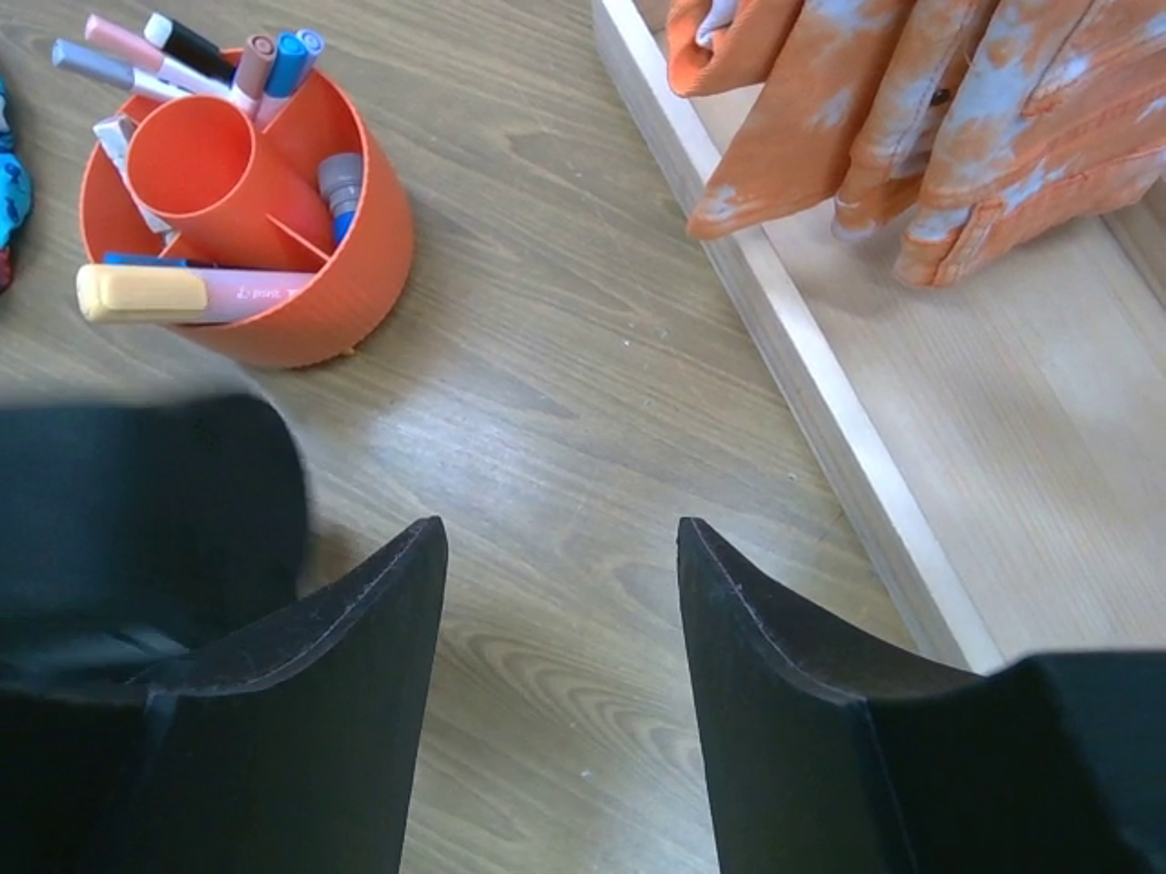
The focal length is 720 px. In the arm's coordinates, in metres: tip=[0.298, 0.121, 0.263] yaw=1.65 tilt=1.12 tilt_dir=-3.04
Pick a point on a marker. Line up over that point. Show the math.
Marker: pixel (112, 37)
Spot straight below the gripper: (596, 590)
Offset right in the picture ~ -0.217 m
Offset up in the picture ~ 0.246 m
Picture right, in the arm's axes = (cos(yaw), sin(yaw)) = (cos(1.65), sin(1.65)) = (-0.079, 0.997)
Picture up, in the arm's axes = (-sin(yaw), cos(yaw)) = (-0.997, -0.079)
Move = offset right * picture right + offset up * picture up = -0.217 * (-0.079, 0.997) + 0.246 * (-0.997, -0.079) = (-0.228, -0.236) m
Target = tip + move = (0.298, 0.121) + (-0.228, -0.236) = (0.070, -0.115) m
Distance to move = sqrt((-0.228)**2 + (-0.236)**2) = 0.328 m
Lined up before the move (within 0.02 m)? 0.328 >= 0.02, so no
